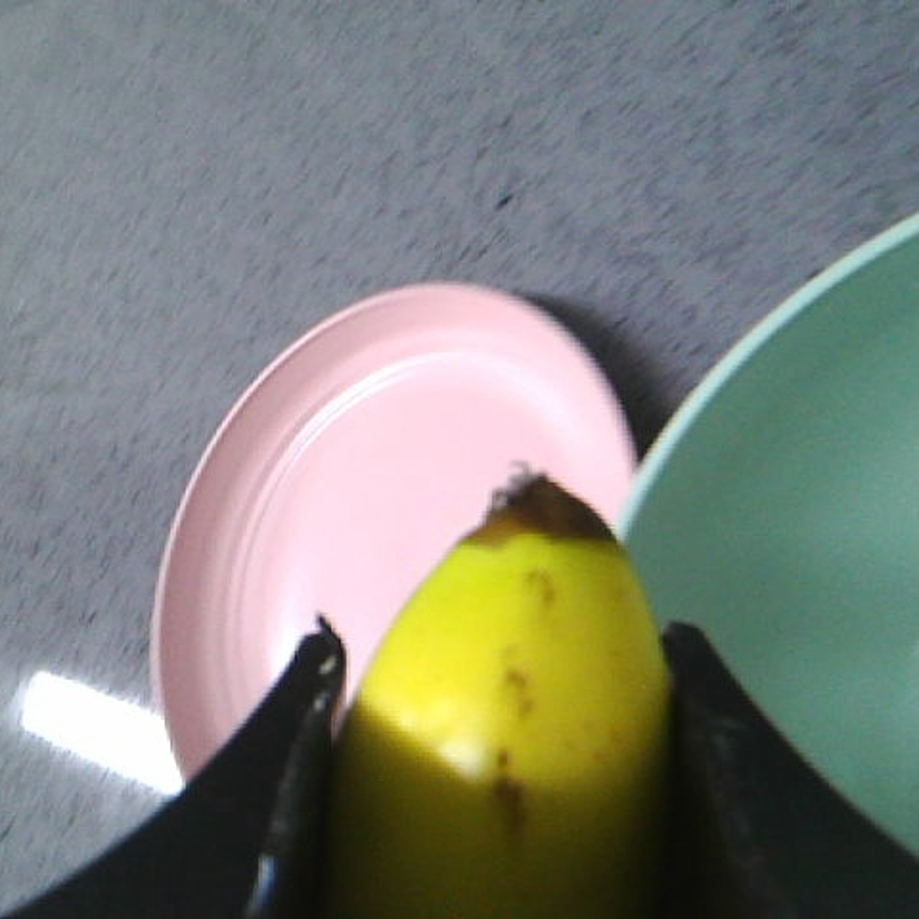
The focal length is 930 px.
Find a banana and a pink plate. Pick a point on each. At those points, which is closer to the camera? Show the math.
Banana: pixel (496, 785), depth ≈ 8.0 cm
Pink plate: pixel (366, 450), depth ≈ 35.2 cm
Depths: 8.0 < 35.2
Answer: banana
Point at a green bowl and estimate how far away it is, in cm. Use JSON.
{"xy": [851, 506], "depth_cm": 21.1}
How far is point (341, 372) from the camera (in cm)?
36.4
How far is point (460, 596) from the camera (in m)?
0.093
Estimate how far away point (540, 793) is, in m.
0.080
